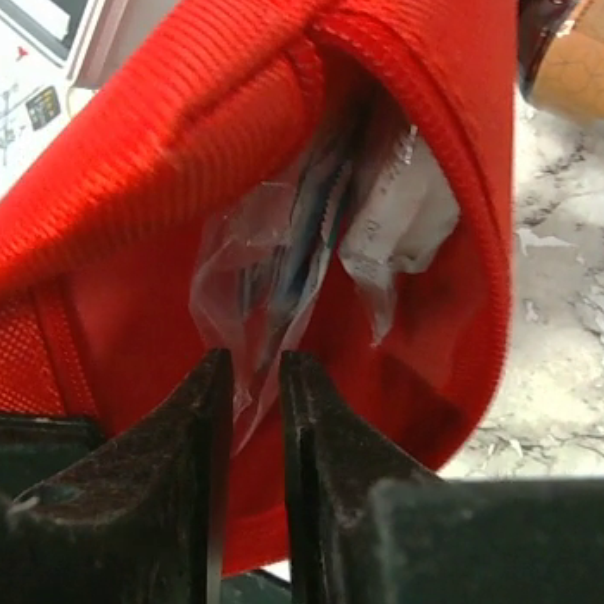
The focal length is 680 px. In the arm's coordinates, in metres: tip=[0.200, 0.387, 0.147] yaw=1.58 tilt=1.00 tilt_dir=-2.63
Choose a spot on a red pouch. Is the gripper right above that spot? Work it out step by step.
Red pouch: at (56, 318)
Going straight down, the gripper lands at: (256, 362)
Gap right in the picture: about -0.009 m
Gap up in the picture: about 0.013 m
Picture right, in the arm's axes = (cos(yaw), sin(yaw)) = (cos(1.58), sin(1.58)) = (-0.009, 1.000)
Picture up, in the arm's axes = (-sin(yaw), cos(yaw)) = (-1.000, -0.009)
Move = gap right * picture right + gap up * picture up = -0.009 * (-0.009, 1.000) + 0.013 * (-1.000, -0.009) = (-0.013, -0.009) m
Target = tip + move = (0.200, 0.387) + (-0.013, -0.009) = (0.187, 0.378) m
Length of the move = sqrt((-0.013)^2 + (-0.009)^2) = 0.016 m
Lined up (within 0.02 m)? 0.016 < 0.02, so yes
